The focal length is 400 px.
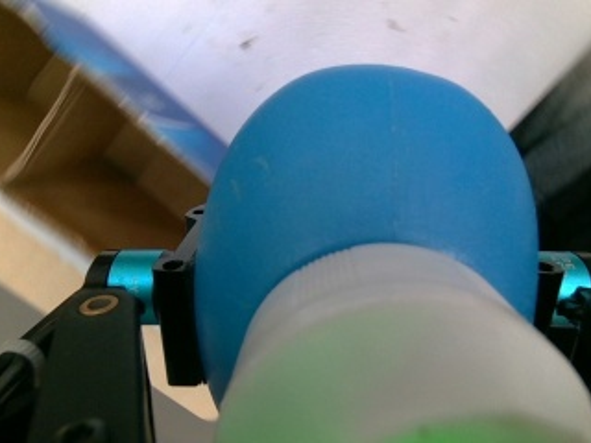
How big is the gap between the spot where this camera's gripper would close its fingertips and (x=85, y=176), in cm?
32.2

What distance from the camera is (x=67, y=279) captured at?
47.3 cm

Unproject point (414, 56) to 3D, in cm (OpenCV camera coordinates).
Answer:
(11.9, -16.5, 39.6)

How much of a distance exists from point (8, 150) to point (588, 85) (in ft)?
1.906

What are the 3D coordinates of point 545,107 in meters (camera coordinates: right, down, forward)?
(0.308, -0.140, 0.484)

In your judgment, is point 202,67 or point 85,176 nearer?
point 85,176

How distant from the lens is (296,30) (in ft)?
1.275

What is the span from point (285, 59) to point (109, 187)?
20.9 cm

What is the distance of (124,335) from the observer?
0.254 feet

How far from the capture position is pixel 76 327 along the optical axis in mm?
79

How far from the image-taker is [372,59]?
15.60 inches

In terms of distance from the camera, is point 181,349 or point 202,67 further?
point 202,67

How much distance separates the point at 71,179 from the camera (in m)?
0.336

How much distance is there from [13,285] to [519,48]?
616mm

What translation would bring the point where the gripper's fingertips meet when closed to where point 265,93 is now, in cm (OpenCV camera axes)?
(-4.2, -13.6, 29.0)

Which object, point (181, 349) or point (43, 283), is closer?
point (181, 349)

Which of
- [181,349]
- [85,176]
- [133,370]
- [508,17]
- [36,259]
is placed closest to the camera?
[133,370]

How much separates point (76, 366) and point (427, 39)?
16.43 inches

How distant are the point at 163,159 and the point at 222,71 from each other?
0.109 meters

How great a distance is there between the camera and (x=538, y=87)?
0.404 metres

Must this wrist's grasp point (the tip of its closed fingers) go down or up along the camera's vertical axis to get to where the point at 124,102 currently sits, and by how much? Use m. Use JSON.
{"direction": "up", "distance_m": 0.082}

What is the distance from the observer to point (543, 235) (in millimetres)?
468

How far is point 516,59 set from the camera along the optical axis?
1.303 feet

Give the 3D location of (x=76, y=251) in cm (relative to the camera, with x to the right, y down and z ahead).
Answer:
(-14.8, 2.1, 27.3)

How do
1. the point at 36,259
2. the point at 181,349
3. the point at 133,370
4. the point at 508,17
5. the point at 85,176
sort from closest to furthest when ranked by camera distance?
the point at 133,370 → the point at 181,349 → the point at 85,176 → the point at 508,17 → the point at 36,259

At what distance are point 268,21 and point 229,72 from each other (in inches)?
2.42

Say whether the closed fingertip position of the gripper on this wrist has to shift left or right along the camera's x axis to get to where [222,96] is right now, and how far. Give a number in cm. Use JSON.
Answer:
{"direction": "left", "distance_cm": 8.5}
